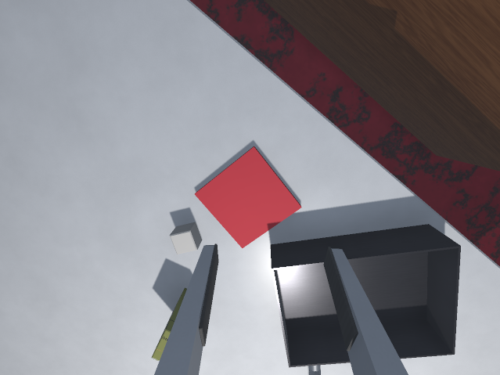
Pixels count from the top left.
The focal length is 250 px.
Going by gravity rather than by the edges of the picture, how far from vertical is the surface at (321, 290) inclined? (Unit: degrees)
90
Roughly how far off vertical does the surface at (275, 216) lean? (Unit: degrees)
90
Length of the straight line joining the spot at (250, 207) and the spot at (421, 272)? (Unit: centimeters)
22
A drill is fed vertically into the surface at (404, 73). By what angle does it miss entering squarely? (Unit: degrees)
90
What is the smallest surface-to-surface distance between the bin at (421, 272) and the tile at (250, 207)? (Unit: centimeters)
2
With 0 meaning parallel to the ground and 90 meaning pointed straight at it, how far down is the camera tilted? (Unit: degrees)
73
